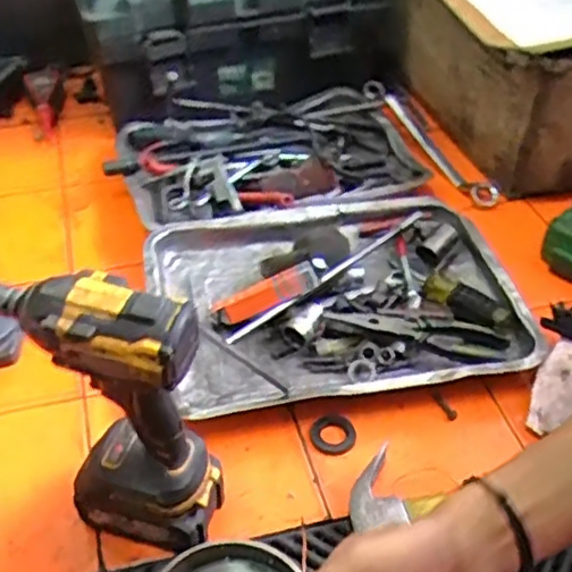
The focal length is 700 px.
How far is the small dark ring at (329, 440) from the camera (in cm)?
67.4
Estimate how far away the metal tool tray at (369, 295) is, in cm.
77.5
